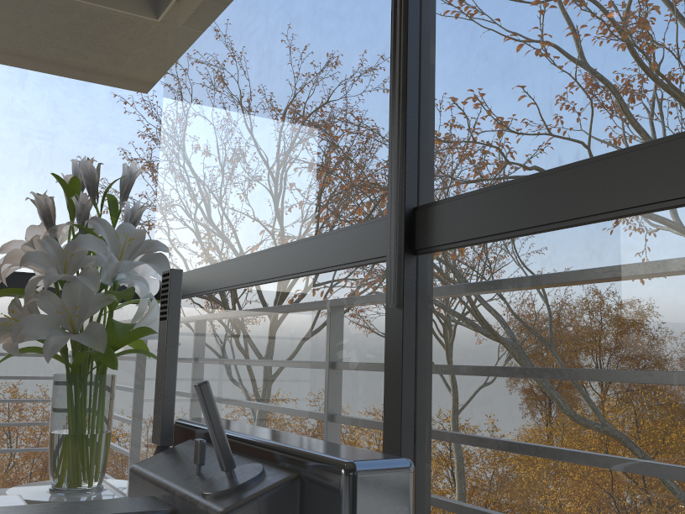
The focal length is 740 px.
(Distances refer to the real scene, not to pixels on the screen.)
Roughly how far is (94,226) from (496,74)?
73.9 inches

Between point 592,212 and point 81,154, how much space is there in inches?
199

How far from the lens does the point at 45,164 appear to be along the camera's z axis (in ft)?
17.6

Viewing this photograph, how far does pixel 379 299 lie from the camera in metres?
4.97

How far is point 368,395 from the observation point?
310 centimetres

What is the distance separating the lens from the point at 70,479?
1.67m

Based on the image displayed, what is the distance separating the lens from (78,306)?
1.64 metres

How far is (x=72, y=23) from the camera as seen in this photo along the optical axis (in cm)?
848

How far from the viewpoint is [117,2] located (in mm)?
3054

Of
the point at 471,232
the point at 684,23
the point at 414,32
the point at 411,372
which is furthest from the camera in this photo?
the point at 684,23

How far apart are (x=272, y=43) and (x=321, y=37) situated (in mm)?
524

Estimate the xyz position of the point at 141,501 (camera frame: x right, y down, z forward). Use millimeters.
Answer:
(-172, 210, 643)

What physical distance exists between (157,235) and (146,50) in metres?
4.64

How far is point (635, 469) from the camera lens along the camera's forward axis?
3736 millimetres

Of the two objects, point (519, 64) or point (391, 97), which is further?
point (519, 64)

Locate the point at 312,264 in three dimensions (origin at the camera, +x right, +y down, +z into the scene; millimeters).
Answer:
(-71, 19, 1778)

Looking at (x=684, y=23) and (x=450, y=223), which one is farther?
(x=684, y=23)

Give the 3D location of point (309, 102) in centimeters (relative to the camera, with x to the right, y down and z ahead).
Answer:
(-17, -78, 376)

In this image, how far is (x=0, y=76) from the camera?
534 cm

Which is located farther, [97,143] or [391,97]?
[97,143]

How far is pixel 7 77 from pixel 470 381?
4195 millimetres

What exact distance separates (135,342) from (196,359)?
4416 mm

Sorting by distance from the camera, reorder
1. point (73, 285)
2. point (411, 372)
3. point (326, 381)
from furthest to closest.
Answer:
point (326, 381) > point (73, 285) > point (411, 372)
